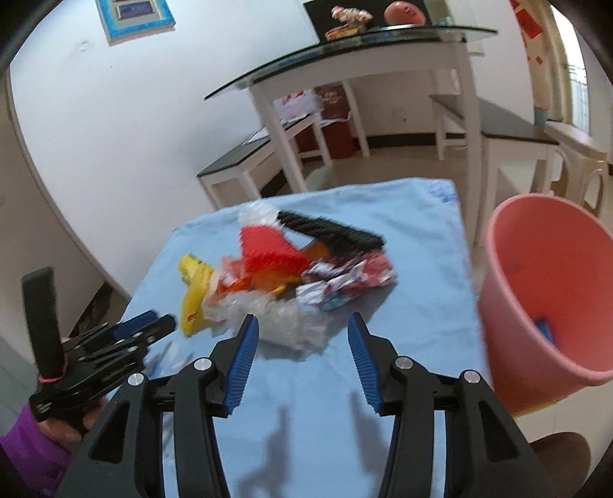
Which of the surface at 488,234 and the surface at 286,297 is at the front, depth-wise? Answer: the surface at 488,234
Tell me if the surface at 213,153 is beyond 70 cm from the camera. Answer: yep
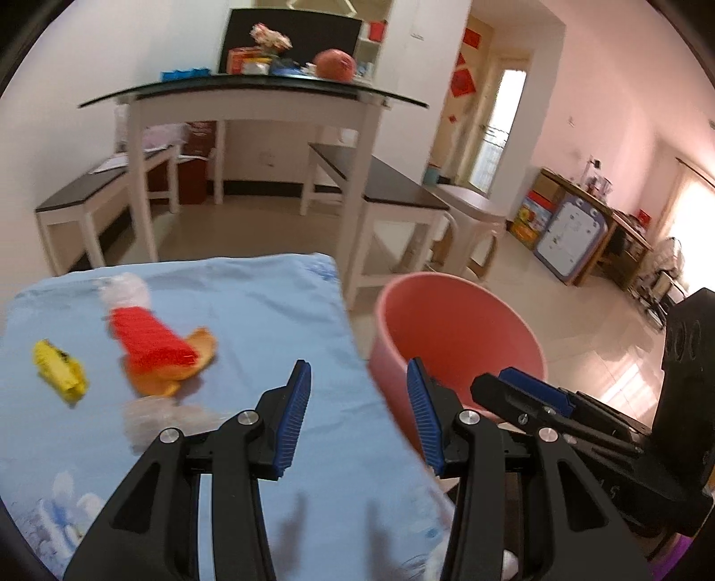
Which of the surface at 161,158 and the surface at 277,172 is at the front, depth-wise? Answer: the surface at 161,158
Tell me if the surface at 187,358 is beyond 40 cm from the camera. Answer: nope
